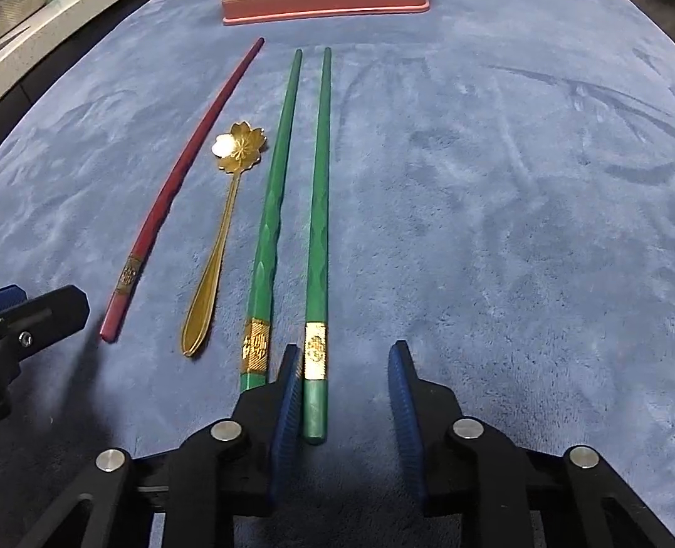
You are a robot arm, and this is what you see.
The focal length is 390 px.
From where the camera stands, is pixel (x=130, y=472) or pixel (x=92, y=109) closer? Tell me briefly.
Pixel (x=130, y=472) is the nearer one.
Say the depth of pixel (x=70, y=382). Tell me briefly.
It's about 13.3 centimeters away.
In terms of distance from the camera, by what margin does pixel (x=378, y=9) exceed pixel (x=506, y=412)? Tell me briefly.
15.1 centimeters farther.
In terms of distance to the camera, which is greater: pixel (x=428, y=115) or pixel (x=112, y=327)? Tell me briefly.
It's pixel (x=428, y=115).
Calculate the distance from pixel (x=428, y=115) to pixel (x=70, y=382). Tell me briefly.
Estimated: 21.4 centimeters.
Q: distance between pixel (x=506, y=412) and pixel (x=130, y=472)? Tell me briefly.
10.6 centimeters
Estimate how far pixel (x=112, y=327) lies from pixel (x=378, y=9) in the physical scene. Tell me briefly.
The distance is about 29.4 centimeters.
